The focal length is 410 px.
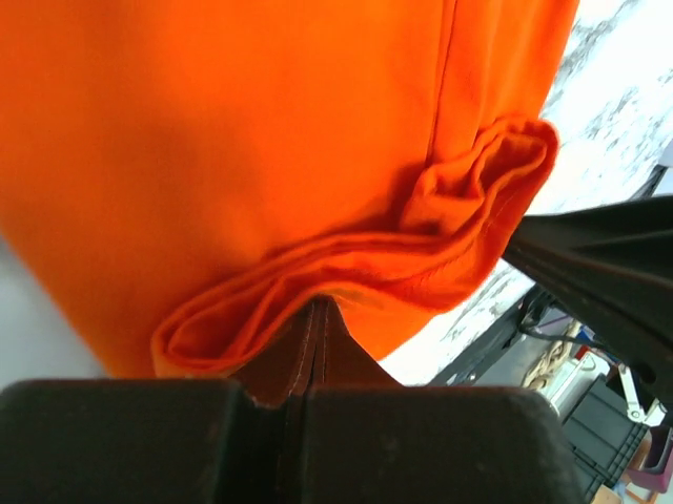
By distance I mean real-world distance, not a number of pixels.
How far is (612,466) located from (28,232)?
8.618 feet

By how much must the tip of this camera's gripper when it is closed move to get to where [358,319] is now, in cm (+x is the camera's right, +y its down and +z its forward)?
(1.4, 0.6, 1.4)

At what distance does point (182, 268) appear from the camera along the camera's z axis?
10.8cm

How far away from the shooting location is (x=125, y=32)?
0.241 feet

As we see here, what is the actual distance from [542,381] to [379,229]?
909 millimetres

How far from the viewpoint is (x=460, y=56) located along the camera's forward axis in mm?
127

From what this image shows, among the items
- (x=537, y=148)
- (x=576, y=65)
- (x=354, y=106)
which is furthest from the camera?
(x=576, y=65)

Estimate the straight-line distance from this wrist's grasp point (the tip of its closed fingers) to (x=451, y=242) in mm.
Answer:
54

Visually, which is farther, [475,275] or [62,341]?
[475,275]

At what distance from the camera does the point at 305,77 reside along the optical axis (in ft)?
0.344

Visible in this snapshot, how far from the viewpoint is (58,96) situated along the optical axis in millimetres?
73

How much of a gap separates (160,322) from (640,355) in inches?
6.26

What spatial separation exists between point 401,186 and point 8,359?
0.125m

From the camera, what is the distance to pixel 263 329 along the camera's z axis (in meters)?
0.128

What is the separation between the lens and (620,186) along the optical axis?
19.65 inches

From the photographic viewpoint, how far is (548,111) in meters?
0.234

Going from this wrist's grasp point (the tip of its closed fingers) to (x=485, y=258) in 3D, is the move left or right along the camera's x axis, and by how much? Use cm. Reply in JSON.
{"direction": "right", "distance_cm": 6.6}

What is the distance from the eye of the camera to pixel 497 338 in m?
0.469

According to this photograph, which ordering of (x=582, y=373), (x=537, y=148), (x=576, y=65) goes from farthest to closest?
(x=582, y=373)
(x=576, y=65)
(x=537, y=148)

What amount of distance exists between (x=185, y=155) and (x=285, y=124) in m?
0.028

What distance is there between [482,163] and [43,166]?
5.60 inches

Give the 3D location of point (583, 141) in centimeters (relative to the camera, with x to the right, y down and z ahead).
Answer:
(18.4, -8.8, 30.8)

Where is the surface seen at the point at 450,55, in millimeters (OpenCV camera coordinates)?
(34, -63, 127)

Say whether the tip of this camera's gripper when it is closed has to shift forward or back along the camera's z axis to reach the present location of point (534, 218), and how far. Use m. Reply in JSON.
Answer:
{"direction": "forward", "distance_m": 0.032}

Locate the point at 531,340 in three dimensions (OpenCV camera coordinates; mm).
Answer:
(298, 130, 634)

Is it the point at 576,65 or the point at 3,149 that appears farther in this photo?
the point at 576,65

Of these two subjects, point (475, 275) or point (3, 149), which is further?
point (475, 275)
